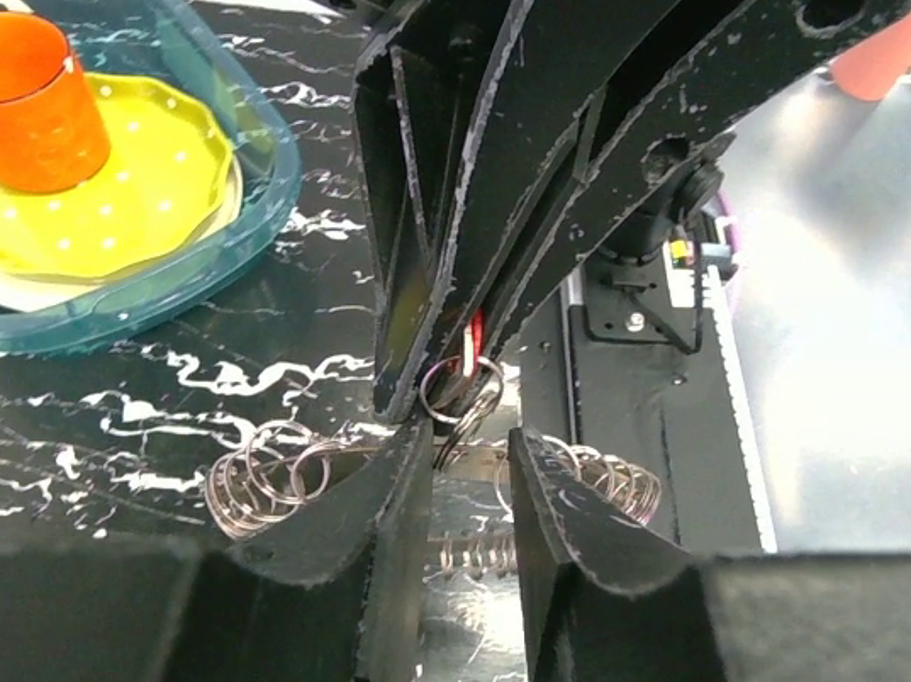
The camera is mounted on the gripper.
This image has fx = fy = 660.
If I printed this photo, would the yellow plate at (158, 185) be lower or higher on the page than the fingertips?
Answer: The yellow plate at (158, 185) is higher in the photo.
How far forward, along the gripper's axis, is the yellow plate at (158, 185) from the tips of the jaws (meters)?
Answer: 0.327 meters in the pointing direction.
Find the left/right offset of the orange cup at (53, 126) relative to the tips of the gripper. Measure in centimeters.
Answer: Best guess: 28.0 centimeters to the left.
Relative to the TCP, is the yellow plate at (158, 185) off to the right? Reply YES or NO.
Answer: NO
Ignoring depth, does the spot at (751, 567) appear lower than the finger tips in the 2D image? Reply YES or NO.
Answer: YES.
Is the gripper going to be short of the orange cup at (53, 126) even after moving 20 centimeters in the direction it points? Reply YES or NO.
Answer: YES
